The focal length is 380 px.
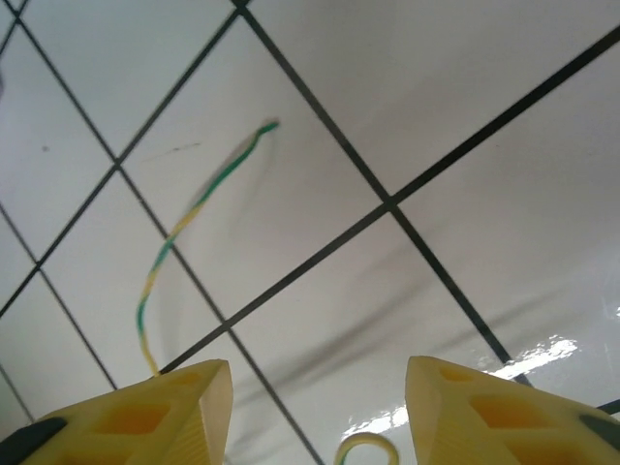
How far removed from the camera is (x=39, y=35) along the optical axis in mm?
201

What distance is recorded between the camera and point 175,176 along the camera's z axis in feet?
0.600

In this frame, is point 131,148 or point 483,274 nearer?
point 483,274

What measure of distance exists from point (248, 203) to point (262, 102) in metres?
0.043

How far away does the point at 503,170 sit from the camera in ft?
0.422

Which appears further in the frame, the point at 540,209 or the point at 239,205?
the point at 239,205

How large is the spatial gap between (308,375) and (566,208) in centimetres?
12.2

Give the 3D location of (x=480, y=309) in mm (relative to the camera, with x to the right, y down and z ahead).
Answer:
(63, 27, 140)

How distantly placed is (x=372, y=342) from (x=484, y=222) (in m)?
0.065

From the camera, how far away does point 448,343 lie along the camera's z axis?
14.6cm

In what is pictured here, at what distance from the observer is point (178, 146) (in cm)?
17.9

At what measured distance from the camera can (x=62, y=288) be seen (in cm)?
23.2

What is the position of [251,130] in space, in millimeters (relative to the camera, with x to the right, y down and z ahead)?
(-25, -45, 163)

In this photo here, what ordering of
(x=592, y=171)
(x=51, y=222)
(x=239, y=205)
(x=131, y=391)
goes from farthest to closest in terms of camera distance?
(x=51, y=222) → (x=239, y=205) → (x=592, y=171) → (x=131, y=391)

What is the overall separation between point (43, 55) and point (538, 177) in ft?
0.801

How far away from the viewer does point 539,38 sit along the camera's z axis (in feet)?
0.388

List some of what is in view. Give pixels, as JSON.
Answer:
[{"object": "yellow-green strand", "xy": [167, 250]}]

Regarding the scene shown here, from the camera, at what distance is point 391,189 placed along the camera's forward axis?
14.4 cm
